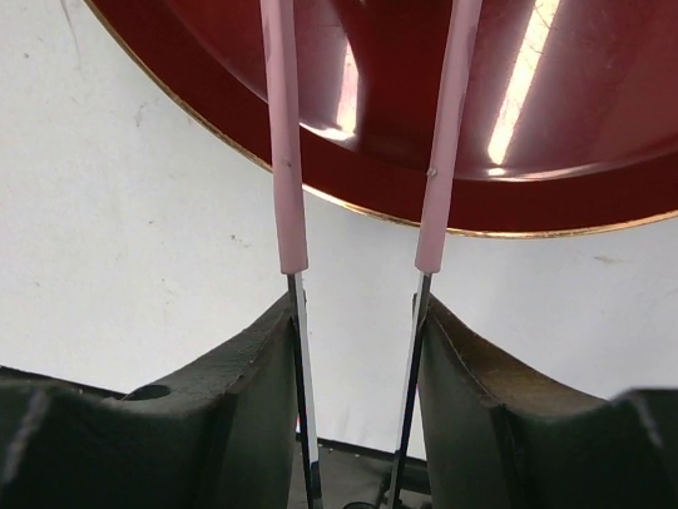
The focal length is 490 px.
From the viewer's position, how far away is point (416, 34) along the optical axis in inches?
6.41

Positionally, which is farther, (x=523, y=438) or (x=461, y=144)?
(x=461, y=144)

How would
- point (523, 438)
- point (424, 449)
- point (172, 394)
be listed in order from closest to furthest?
point (523, 438)
point (172, 394)
point (424, 449)

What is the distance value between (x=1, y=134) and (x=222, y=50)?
0.378ft

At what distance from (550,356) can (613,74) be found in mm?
135

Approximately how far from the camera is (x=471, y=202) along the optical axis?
7.08 inches

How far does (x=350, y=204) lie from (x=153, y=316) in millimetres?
146

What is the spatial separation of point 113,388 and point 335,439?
0.140 meters

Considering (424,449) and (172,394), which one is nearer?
(172,394)

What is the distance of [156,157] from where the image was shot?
21.1cm

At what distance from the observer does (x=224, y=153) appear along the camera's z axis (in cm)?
20.4

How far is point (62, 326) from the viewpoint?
28.4 cm

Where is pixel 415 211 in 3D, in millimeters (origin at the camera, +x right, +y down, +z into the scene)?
(28, -16, 178)

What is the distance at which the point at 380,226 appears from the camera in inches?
8.27

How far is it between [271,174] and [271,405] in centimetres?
12.9

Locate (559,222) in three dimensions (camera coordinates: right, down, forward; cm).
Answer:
(7.7, -1.1, 16.8)

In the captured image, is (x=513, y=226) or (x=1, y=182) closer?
(x=513, y=226)

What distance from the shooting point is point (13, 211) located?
0.793 feet

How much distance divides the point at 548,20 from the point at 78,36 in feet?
0.559

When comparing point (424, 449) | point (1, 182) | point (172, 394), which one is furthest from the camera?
point (424, 449)

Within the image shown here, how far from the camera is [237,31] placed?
17.2 centimetres

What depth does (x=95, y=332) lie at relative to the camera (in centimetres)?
28.2

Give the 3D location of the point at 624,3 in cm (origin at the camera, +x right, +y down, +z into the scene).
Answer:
(9.0, -7.9, 14.6)
